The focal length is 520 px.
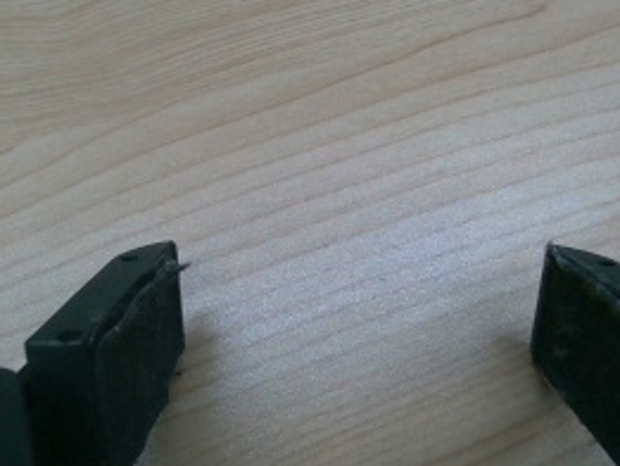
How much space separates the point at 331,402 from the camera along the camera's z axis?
4.05 inches

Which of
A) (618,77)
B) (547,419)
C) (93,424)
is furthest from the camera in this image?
(618,77)

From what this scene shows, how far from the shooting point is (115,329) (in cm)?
6.3

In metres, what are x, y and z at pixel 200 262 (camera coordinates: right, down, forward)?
(-0.025, 0.007, 0.118)

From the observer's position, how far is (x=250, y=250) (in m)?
0.119

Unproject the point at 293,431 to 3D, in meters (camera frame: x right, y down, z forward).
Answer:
(-0.003, 0.039, 0.100)

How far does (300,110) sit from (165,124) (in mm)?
36

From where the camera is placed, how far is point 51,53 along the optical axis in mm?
150

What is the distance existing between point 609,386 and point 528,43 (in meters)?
0.117

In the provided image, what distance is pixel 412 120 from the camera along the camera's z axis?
0.458 ft

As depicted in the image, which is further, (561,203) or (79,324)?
(561,203)

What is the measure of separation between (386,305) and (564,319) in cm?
3.9

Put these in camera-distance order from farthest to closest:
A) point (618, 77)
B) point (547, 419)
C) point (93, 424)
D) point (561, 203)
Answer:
point (618, 77) > point (561, 203) > point (547, 419) > point (93, 424)

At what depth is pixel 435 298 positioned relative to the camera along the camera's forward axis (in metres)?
0.114

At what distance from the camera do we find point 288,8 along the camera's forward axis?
0.162 m

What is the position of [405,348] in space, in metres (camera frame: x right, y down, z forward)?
(0.020, 0.024, 0.109)

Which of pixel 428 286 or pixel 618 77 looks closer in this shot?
pixel 428 286

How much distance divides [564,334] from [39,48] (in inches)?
6.09

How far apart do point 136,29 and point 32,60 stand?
0.102ft

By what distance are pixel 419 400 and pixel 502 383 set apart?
0.018 meters

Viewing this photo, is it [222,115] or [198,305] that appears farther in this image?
[222,115]

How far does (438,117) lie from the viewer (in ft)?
0.460

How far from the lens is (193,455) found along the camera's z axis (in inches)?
3.83
